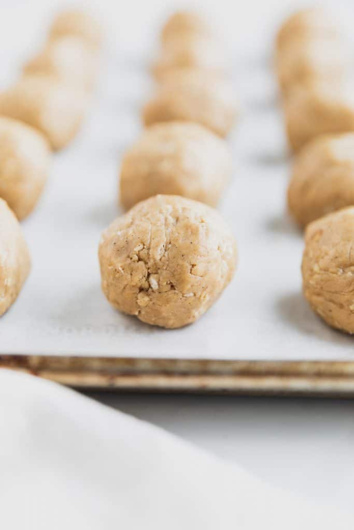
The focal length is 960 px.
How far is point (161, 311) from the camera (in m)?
0.26
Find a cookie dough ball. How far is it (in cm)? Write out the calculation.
Position in the image: (167, 261)
Endpoints: (103, 289), (230, 232)
Size in pixels = sqrt((230 - 103)^2 + (289 - 232)^2) = 139 px
True size: about 3.8 cm
Depth = focal length * true size / size in pixels = 960 * 3.8 / 139 = 26.2 cm
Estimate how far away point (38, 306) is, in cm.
27.3
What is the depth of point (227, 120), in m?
0.37
